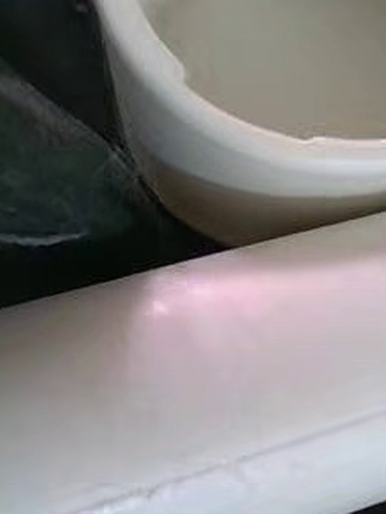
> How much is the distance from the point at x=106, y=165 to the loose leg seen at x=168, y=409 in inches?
1.0
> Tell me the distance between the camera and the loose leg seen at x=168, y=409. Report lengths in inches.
2.8
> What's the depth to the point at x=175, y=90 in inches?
3.2
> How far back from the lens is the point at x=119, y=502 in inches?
2.6
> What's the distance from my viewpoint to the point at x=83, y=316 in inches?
3.0
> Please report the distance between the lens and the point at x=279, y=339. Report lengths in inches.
2.9
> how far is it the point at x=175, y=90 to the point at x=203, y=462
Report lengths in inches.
1.6
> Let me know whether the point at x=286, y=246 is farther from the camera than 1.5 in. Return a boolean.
true
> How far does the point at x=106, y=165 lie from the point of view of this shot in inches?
3.0
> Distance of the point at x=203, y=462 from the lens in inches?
2.7
